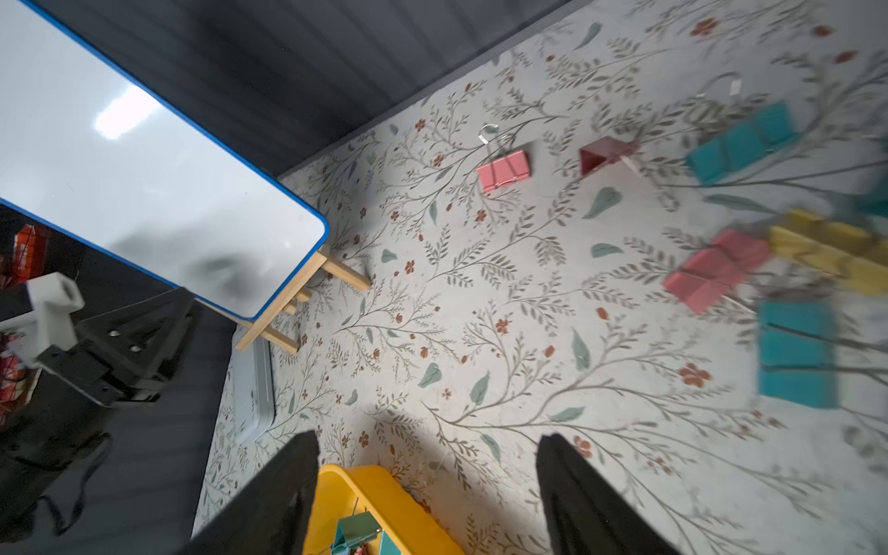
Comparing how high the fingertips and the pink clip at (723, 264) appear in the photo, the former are lower.
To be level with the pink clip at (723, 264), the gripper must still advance 10.9 cm.
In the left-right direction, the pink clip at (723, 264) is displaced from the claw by 17.6 cm right.
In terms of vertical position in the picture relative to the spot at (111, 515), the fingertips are further up.
